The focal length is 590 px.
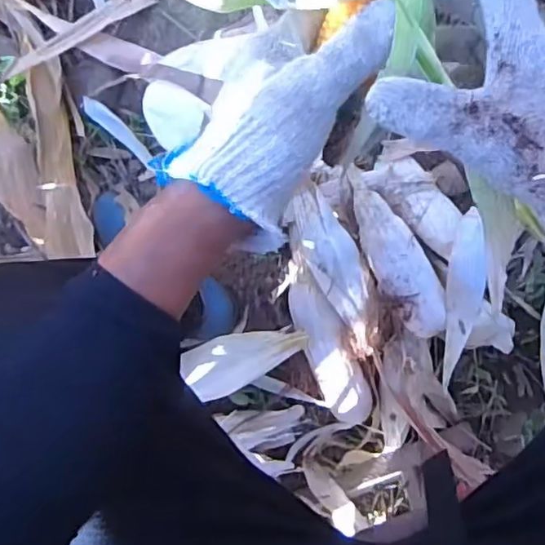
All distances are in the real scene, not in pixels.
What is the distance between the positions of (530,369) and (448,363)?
111mm

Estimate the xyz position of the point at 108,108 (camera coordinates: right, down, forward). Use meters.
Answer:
(-0.211, -0.217, 0.798)

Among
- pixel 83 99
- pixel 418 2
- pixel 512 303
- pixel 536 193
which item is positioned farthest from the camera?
pixel 83 99

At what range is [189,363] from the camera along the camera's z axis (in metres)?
0.69

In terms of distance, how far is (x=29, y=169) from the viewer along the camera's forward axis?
832 mm

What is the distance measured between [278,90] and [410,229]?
0.39 meters

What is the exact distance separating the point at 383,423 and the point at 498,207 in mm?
470

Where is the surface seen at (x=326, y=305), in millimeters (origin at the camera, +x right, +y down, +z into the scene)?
(65, 38, 674)

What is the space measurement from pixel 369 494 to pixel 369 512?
24 millimetres

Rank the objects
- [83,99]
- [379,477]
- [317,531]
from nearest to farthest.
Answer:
1. [317,531]
2. [379,477]
3. [83,99]

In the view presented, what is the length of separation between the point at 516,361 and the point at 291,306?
27.7 centimetres

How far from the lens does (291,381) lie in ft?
2.37

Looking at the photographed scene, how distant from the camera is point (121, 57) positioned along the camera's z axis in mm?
751

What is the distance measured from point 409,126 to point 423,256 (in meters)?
0.38

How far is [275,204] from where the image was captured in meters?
0.30

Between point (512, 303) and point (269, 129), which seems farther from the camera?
point (512, 303)

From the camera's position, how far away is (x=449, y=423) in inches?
27.70

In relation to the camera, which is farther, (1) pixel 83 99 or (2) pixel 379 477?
(1) pixel 83 99

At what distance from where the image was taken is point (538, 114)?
255mm

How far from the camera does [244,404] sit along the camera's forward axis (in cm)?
71.2

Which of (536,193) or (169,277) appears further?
(169,277)

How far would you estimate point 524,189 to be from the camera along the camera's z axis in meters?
0.26

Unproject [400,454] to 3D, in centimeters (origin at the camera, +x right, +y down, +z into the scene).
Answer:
(15.9, 22.3, 71.4)
